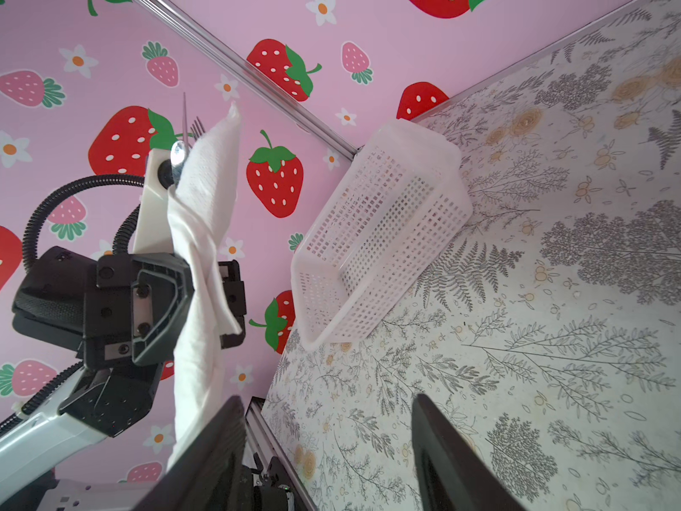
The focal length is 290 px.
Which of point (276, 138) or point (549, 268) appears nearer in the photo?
point (549, 268)

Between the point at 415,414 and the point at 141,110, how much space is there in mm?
797

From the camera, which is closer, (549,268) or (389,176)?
(549,268)

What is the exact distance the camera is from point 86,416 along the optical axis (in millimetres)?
252

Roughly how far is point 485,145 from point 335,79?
15.67 inches

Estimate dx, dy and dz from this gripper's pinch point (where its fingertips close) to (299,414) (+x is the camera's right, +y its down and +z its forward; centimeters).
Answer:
(-7.8, 24.6, 47.8)

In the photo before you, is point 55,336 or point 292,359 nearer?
point 55,336

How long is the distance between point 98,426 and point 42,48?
707 millimetres

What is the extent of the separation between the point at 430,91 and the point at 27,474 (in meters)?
0.81

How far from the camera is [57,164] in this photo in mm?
549

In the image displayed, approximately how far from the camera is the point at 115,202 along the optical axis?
59.9 centimetres

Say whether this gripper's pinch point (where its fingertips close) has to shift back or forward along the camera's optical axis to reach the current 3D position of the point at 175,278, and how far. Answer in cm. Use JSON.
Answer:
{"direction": "forward", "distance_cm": 5.3}

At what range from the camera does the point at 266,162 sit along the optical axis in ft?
2.55

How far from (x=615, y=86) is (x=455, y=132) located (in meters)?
0.22

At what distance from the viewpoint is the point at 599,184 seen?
1.021ft

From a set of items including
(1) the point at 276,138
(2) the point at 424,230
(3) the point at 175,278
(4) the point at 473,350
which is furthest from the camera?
(1) the point at 276,138

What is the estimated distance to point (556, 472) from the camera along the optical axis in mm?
254

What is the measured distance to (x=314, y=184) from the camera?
858 millimetres

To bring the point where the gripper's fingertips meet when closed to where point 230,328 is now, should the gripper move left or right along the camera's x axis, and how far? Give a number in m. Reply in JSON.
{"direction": "left", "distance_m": 0.051}

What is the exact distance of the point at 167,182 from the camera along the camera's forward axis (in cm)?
20.2

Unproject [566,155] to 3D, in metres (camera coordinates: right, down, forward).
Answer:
(0.268, -0.112, 0.352)

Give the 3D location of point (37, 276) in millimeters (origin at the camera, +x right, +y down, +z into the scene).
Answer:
(-233, 15, 209)

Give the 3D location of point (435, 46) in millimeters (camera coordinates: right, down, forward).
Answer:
(172, -358, 523)

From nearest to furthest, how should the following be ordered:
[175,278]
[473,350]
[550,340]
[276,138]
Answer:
[175,278] → [550,340] → [473,350] → [276,138]

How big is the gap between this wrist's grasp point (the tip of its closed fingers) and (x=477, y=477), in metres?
0.05

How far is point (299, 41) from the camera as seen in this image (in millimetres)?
615

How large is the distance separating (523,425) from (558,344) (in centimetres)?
8.0
